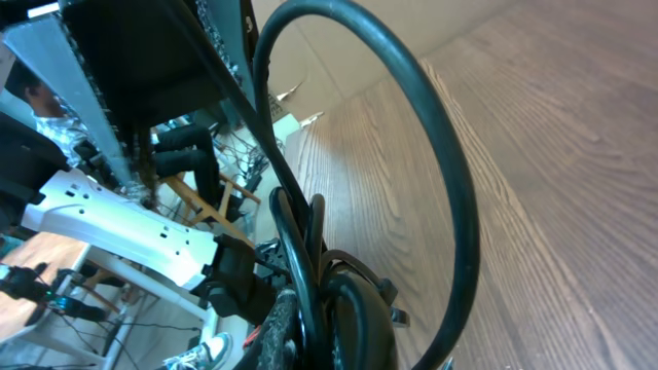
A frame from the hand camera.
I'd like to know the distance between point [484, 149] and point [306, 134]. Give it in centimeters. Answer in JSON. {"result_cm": 50.4}
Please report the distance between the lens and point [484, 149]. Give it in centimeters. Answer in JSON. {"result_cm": 53.0}
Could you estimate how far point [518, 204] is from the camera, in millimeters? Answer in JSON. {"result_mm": 436}
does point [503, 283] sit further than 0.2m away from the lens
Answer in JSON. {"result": true}
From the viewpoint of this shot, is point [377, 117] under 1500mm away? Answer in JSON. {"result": true}
